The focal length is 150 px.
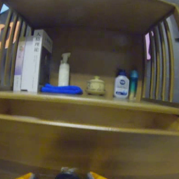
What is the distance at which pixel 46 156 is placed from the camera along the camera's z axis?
0.123 metres

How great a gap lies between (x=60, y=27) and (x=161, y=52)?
45.9 cm

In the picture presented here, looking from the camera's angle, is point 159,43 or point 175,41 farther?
point 175,41

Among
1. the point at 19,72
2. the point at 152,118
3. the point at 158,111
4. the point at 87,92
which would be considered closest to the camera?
the point at 158,111

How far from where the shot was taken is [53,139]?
124 mm

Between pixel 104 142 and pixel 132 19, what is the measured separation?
58.9 centimetres

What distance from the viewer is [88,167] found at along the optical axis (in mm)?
124

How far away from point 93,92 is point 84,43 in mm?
273

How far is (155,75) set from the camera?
1.825 feet

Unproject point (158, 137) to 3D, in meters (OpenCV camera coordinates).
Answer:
(0.068, 0.048, 0.127)

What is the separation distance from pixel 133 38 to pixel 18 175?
74.0 centimetres

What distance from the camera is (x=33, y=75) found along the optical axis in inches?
19.38

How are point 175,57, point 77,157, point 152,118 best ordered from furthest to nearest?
1. point 175,57
2. point 152,118
3. point 77,157

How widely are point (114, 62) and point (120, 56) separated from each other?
0.045m

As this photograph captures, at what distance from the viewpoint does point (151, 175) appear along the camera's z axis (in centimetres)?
12.7

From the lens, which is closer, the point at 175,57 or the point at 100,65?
the point at 100,65

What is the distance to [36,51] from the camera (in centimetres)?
49.4

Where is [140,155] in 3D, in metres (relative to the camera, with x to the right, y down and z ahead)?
(0.053, 0.069, 0.126)

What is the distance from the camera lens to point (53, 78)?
2.146 feet

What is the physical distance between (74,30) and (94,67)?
23.2 cm

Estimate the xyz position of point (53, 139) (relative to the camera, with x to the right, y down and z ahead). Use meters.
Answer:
(-0.032, 0.051, 0.124)

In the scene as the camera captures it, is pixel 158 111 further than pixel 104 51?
No

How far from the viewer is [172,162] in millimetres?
129
